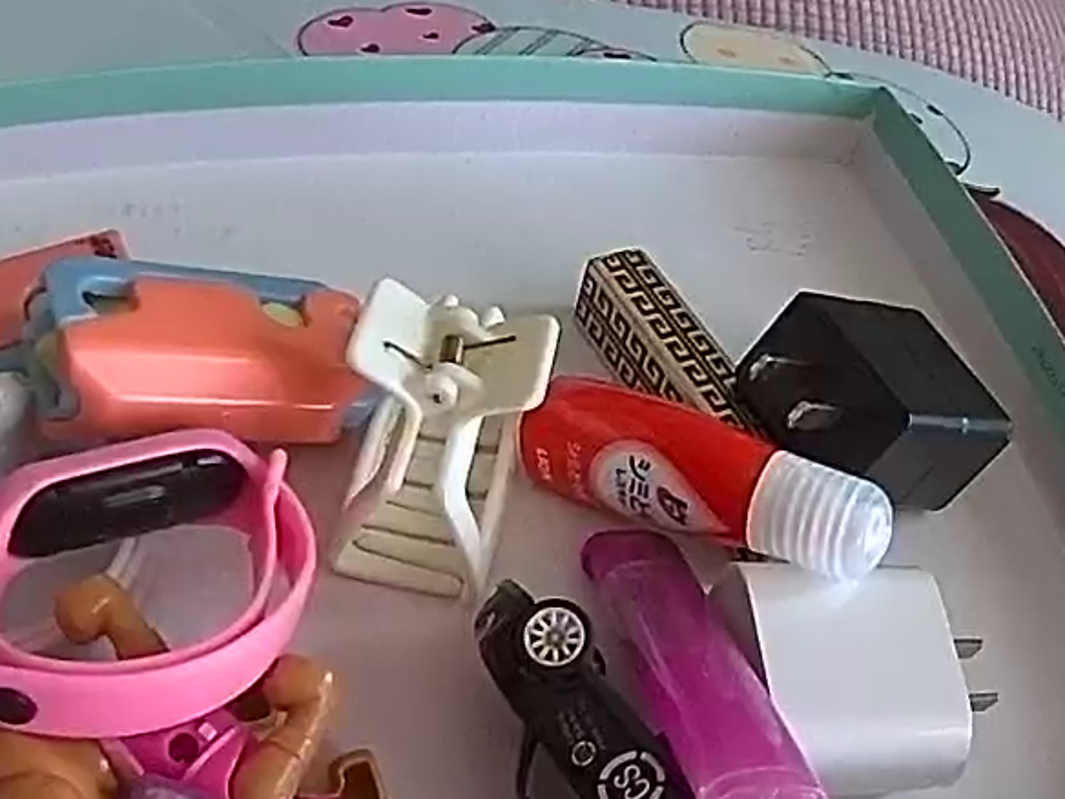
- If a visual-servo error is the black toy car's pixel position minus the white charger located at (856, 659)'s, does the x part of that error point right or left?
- left
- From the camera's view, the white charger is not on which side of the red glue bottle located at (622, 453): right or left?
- left
